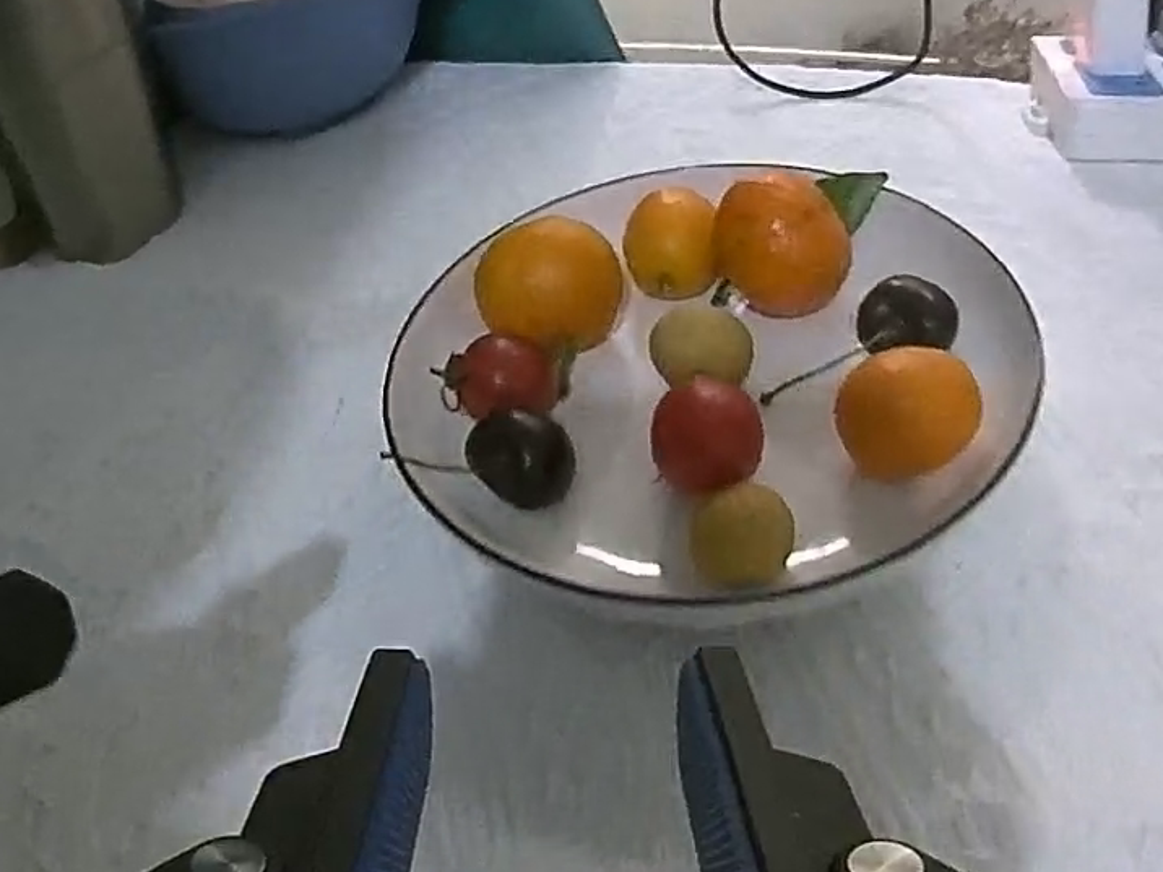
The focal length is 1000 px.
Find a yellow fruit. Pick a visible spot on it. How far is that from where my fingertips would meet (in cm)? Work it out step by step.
Where the fingertips would meet: at (559, 688), depth ≈ 12.9 cm
Yellow fruit: at (551, 286), depth ≈ 28.1 cm
Ahead = object depth - fingertip depth = 28.1 - 12.9 = 15.2 cm
Right of the fingertips ≈ -0.1 cm
Down from the fingertips ≈ -7.2 cm
Total distance = sqrt(ahead^2 + right^2 + down^2) = sqrt(15.2^2 + (-0.1)^2 + (-7.2)^2) = 16.8 cm
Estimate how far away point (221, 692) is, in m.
0.240
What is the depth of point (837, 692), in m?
0.211
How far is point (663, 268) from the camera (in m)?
0.304
